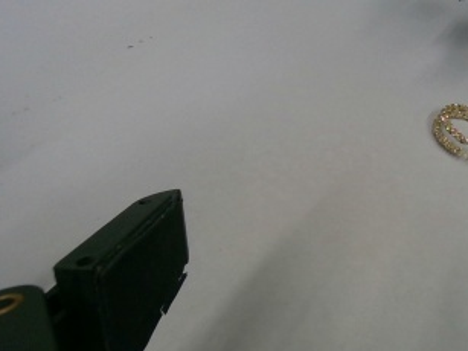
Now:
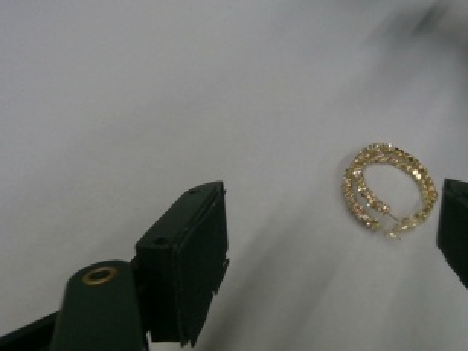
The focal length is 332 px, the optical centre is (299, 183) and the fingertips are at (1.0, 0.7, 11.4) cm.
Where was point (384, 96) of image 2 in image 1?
[455, 76]
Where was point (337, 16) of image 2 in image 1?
[411, 23]
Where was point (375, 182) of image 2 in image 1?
[456, 127]
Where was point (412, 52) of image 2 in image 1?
out of view
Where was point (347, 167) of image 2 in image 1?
[435, 118]
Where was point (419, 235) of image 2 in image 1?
out of view
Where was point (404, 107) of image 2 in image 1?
out of view
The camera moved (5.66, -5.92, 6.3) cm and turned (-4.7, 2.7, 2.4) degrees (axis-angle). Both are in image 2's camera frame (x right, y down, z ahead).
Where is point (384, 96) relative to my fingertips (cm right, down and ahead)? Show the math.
In image 1: (455, 76)
Lens distortion: small
Without the rotation = (455, 76) rotated by (4.7, -2.7, -2.4) degrees = (436, 41)
Shift in y = 41 - 96 = -55 px
Pixels from centre = 41 - 183 = -142 px
Depth = (focal length * move down - pixels from centre * move ahead) / shift = (332 * (-5.92) - (-142) * 6.3) / (-55) = (-1965.44 - (-894.6)) / (-55) = -1070.84 / (-55) = 19.5 cm
Right of the camera = (x - centre x) * depth / focal length = (384 - 299) * 19.5 / 332 = 5.0 cm
Down from the camera = (y - centre y) * depth / focal length = (96 - 183) * 19.5 / 332 = -5.1 cm
From the fingertips = (right, down, depth) - fingertips = (5.0, -5.1, 19.5) - (1.0, 0.7, 11.4) = (4.0, -5.8, 8.1) cm
Would closing now pinch that exact spot? no
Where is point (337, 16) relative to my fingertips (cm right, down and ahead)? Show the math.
In image 1: (411, 23)
Lens distortion: small
Without the rotation = (411, 23) rotated by (4.7, -2.7, -2.4) degrees = (391, -14)
Shift in x = 391 - 337 = 54 px
Pixels from centre = 391 - 299 = 92 px
Depth = (focal length * move right - pixels from centre * move ahead) / shift = (332 * 5.66 - 92 * 6.3) / 54 = (1879.12 - 579.6) / 54 = 1299.52 / 54 = 24.1 cm
Right of the camera = (x - centre x) * depth / focal length = (337 - 299) * 24.1 / 332 = 2.8 cm
Down from the camera = (y - centre y) * depth / focal length = (16 - 183) * 24.1 / 332 = -12.1 cm
From the fingertips = (right, down, depth) - fingertips = (2.8, -12.1, 24.1) - (1.0, 0.7, 11.4) = (1.8, -12.8, 12.7) cm
Would closing now pinch that exact spot? no
